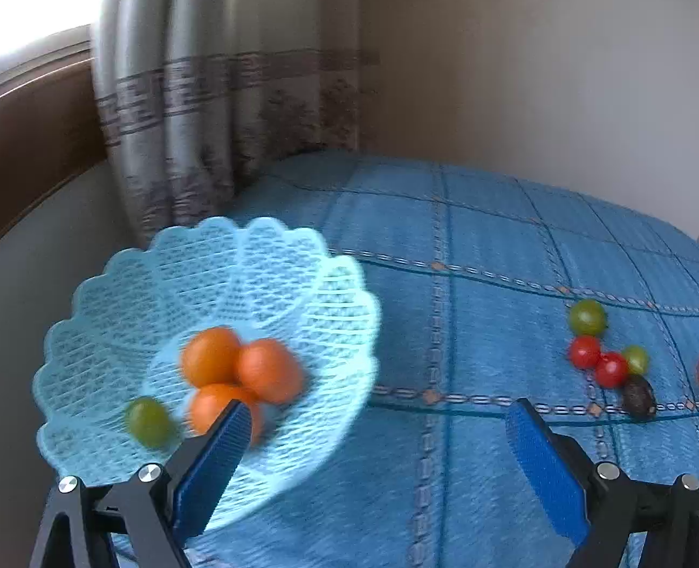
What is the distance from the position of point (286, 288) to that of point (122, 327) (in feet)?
0.427

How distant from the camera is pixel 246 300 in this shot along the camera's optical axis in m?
0.240

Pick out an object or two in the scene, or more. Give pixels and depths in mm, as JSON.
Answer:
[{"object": "light-blue lattice basket", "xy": [110, 293], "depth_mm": 201}, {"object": "green tomato", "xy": [149, 421], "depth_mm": 148}]

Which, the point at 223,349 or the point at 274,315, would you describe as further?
the point at 274,315

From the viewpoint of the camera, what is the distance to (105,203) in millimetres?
270

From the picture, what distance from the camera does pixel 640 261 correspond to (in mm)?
309

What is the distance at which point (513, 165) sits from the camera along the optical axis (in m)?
1.008

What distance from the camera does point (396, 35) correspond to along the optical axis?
2.743 ft

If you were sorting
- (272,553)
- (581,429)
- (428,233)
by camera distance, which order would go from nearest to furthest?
(272,553) → (581,429) → (428,233)

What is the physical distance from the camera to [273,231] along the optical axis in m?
0.237

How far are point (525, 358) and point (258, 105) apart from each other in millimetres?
414

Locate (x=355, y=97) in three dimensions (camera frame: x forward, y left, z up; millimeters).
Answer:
(676, -5, 426)

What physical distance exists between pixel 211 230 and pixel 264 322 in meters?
0.083

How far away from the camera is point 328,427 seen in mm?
137

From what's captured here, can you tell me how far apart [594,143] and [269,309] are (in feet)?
3.956

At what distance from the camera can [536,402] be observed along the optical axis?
18.4cm

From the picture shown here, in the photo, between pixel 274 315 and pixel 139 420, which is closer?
pixel 139 420

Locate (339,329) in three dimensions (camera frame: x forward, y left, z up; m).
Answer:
(0.192, 0.006, -0.026)
